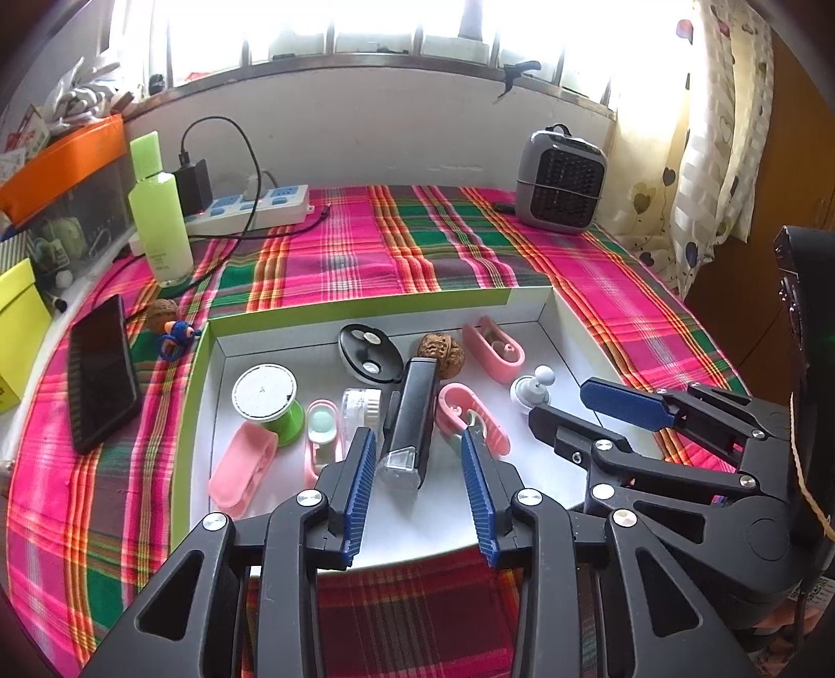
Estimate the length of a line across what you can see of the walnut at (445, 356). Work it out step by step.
Physical size ~ 2.9 cm
Endpoints: (424, 335), (460, 371)
Apparent size = sqrt((460 - 424)**2 + (371 - 335)**2) = 51 px
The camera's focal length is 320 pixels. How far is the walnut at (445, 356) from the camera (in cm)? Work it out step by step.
Depth = focal length * physical size / apparent size = 320 * 2.9 / 51 = 18.2 cm
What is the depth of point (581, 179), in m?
0.319
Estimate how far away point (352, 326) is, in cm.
19.1
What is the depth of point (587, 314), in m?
0.259
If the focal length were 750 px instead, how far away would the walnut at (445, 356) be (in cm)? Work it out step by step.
Depth = focal length * physical size / apparent size = 750 * 2.9 / 51 = 42.6 cm
